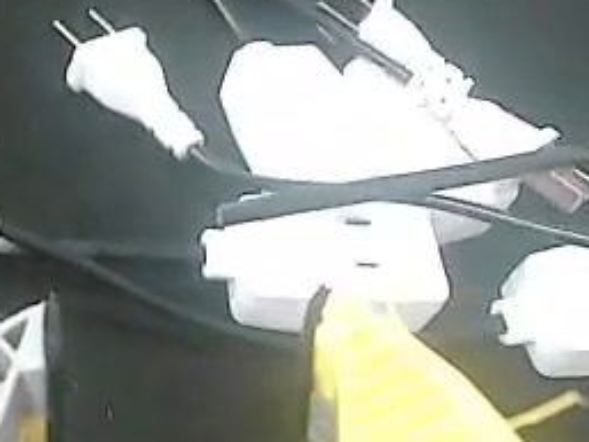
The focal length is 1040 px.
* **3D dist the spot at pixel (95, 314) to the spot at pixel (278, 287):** 4.2 centimetres
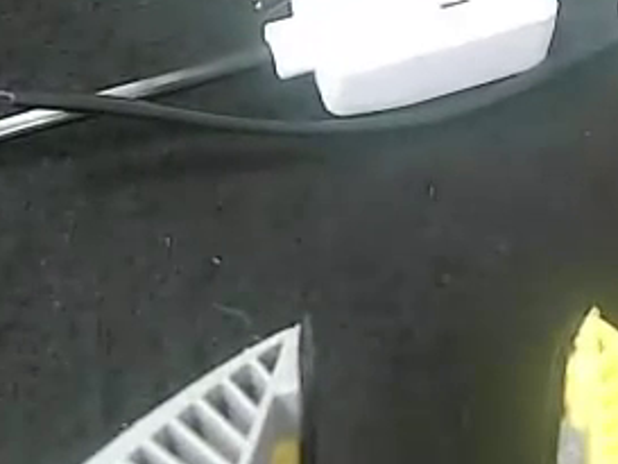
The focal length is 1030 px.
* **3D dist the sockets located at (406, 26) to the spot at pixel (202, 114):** 4.3 centimetres
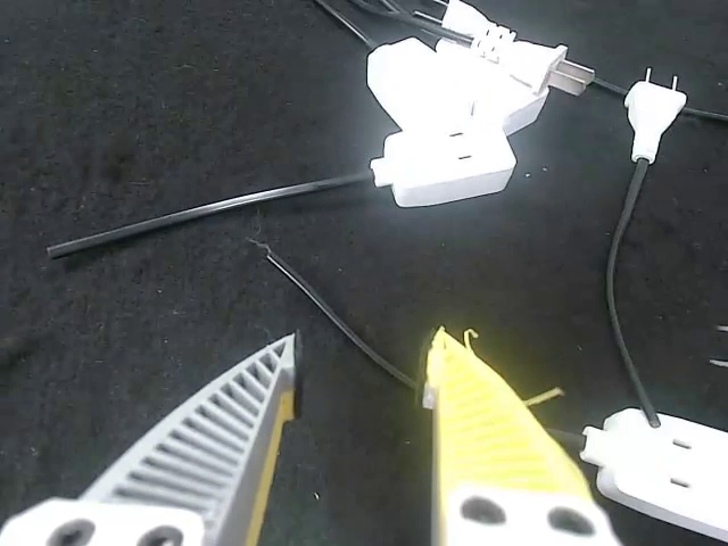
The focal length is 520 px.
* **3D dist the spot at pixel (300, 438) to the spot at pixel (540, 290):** 10.8 centimetres
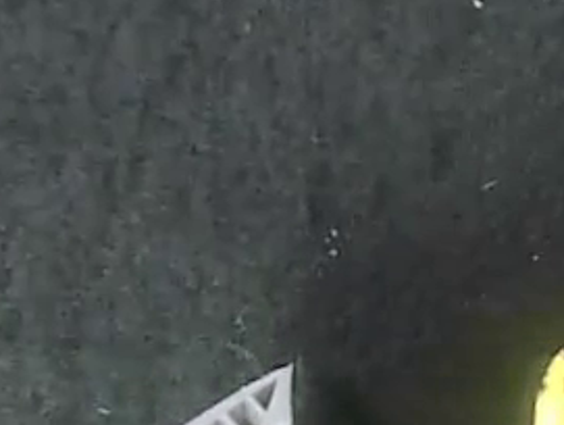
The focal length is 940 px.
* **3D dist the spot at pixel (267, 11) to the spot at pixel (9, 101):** 3.5 centimetres
